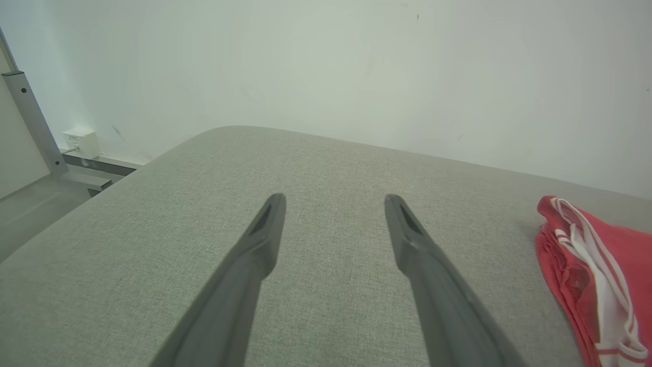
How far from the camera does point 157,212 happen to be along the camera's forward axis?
0.269 m

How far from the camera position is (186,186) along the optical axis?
312 millimetres

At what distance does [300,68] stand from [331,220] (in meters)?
0.479

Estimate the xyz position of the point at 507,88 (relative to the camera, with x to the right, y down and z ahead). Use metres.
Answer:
(0.419, -0.245, 0.560)

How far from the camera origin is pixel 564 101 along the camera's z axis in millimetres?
554

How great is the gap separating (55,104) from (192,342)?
1.153m

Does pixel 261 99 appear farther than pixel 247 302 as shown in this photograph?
Yes

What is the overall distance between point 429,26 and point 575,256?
517 millimetres

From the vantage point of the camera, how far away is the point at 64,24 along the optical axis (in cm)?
62.1

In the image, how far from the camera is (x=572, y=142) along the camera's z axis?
597 millimetres

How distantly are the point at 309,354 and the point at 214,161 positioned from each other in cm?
30.0

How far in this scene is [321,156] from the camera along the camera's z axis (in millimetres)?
407

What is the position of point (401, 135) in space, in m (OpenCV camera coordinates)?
(0.196, -0.155, 0.653)

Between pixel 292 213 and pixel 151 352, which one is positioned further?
pixel 292 213

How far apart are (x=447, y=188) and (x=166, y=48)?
2.449ft

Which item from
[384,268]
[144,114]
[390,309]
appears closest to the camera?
[390,309]

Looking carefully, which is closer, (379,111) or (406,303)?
(406,303)

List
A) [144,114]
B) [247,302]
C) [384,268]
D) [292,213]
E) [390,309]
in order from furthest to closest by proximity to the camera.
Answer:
[144,114]
[292,213]
[384,268]
[390,309]
[247,302]

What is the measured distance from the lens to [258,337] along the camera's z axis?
18.0cm

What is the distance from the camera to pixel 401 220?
88 mm

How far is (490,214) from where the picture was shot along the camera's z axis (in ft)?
1.018

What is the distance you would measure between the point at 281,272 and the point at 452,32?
60.4cm

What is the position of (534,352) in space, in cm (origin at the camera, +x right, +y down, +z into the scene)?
(16.1, 12.4, 18.3)
